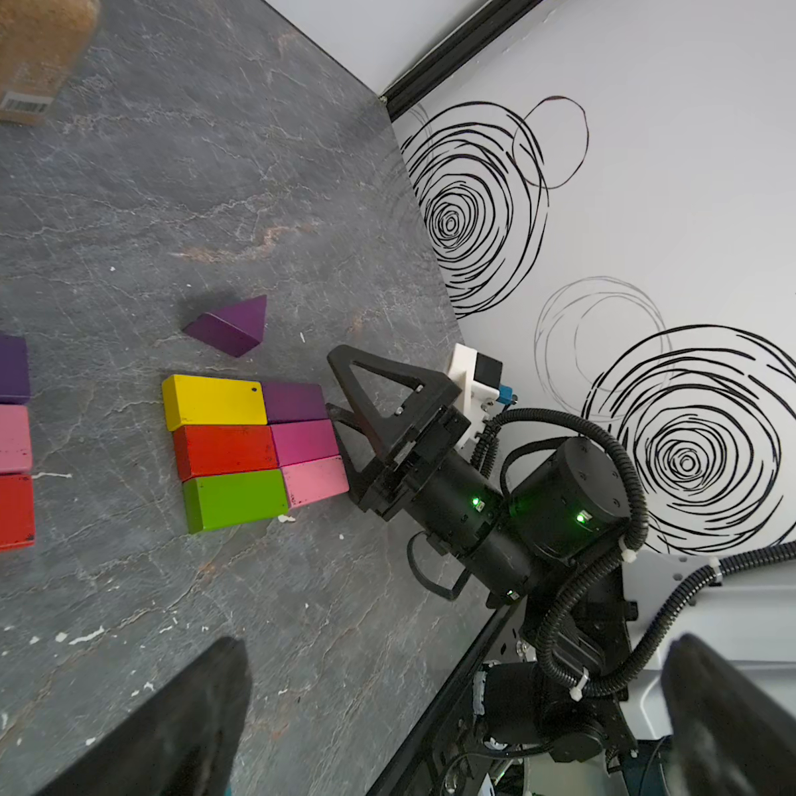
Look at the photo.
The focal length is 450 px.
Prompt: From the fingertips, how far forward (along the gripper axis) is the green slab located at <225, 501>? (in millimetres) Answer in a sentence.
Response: Depth-wise, along the approach, the green slab located at <225, 501> lies in front of the fingers by 155 millimetres.

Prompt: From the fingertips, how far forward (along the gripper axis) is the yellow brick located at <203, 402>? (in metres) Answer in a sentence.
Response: The forward offset of the yellow brick located at <203, 402> from the gripper's fingertips along the gripper's pointing direction is 0.188 metres.

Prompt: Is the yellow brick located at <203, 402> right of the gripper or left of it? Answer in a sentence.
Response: The side of the gripper that the yellow brick located at <203, 402> is on is the left.

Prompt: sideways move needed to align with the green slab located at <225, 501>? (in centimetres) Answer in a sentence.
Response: The arm's lateral step to align the jaws with the green slab located at <225, 501> is 13.9 centimetres left.

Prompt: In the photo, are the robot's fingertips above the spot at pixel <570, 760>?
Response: Yes.

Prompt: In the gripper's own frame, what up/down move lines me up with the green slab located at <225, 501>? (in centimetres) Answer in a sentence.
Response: The TCP, moving up or down in the gripper's own frame to center on the green slab located at <225, 501>, needs to go 8.6 centimetres down.

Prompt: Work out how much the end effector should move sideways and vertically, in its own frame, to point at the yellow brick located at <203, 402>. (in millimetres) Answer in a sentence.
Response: In the gripper's own frame, pointing the fingers straight at the yellow brick located at <203, 402> calls for a shift of 157 millimetres left and 38 millimetres down.

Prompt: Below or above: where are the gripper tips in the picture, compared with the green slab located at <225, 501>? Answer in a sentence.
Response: The gripper tips appear below the green slab located at <225, 501> in the picture.

